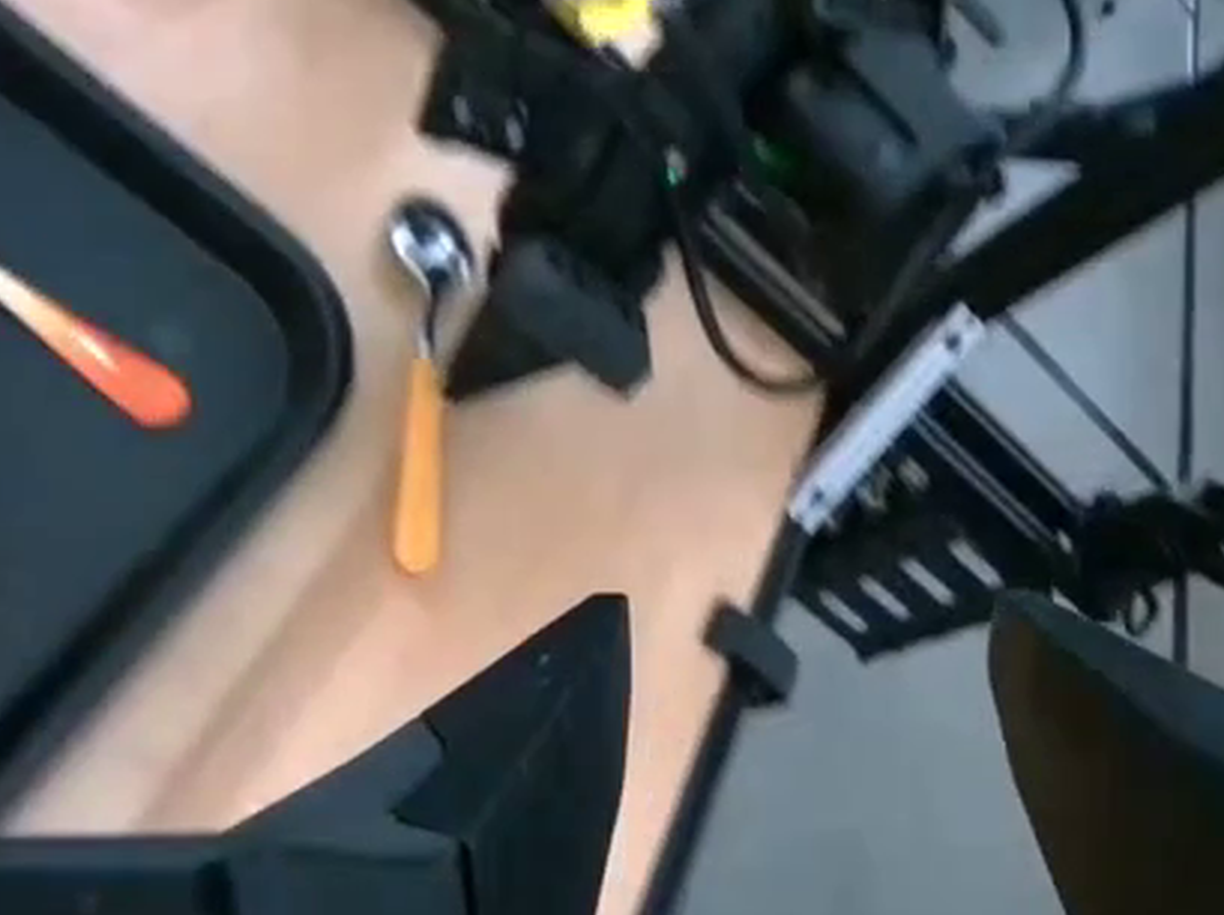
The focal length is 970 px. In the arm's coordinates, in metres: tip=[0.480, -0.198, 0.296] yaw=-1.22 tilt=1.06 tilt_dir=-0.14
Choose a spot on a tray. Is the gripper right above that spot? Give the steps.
Tray: at (103, 509)
Going straight down, the gripper lands at: (163, 896)
Gap right in the picture ≈ -0.052 m
Gap up in the picture ≈ 0.119 m
Picture right, in the arm's axes = (cos(yaw), sin(yaw)) = (cos(-1.22), sin(-1.22)) = (0.344, -0.939)
Picture up, in the arm's axes = (-sin(yaw), cos(yaw)) = (0.939, 0.344)
Move = gap right * picture right + gap up * picture up = -0.052 * (0.344, -0.939) + 0.119 * (0.939, 0.344) = (0.094, 0.090) m
New position = tip + move = (0.480, -0.198) + (0.094, 0.090) = (0.574, -0.108) m
Length of the move = sqrt(0.094^2 + 0.090^2) = 0.130 m
Lined up (within 0.02 m)? 0.130 >= 0.02, so no
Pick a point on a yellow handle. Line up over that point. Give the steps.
Yellow handle: at (414, 509)
Going straight down, the gripper lands at: (163, 896)
Gap right in the picture ≈ 0.053 m
Gap up in the picture ≈ 0.152 m
Picture right, in the arm's axes = (cos(yaw), sin(yaw)) = (cos(-1.22), sin(-1.22)) = (0.344, -0.939)
Picture up, in the arm's axes = (-sin(yaw), cos(yaw)) = (0.939, 0.344)
Move = gap right * picture right + gap up * picture up = 0.053 * (0.344, -0.939) + 0.152 * (0.939, 0.344) = (0.161, 0.003) m
New position = tip + move = (0.480, -0.198) + (0.161, 0.003) = (0.641, -0.195) m
Length of the move = sqrt(0.161^2 + 0.003^2) = 0.161 m
Already lined up (within 0.02 m)? 0.161 >= 0.02, so no
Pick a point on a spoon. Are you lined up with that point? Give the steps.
Spoon: at (429, 243)
Going straight down, the gripper lands at: (163, 896)
Gap right in the picture ≈ 0.035 m
Gap up in the picture ≈ 0.288 m
Picture right, in the arm's axes = (cos(yaw), sin(yaw)) = (cos(-1.22), sin(-1.22)) = (0.344, -0.939)
Picture up, in the arm's axes = (-sin(yaw), cos(yaw)) = (0.939, 0.344)
Move = gap right * picture right + gap up * picture up = 0.035 * (0.344, -0.939) + 0.288 * (0.939, 0.344) = (0.282, 0.066) m
New position = tip + move = (0.480, -0.198) + (0.282, 0.066) = (0.762, -0.132) m
Length of the move = sqrt(0.282^2 + 0.066^2) = 0.290 m
Lined up (within 0.02 m)? 0.290 >= 0.02, so no
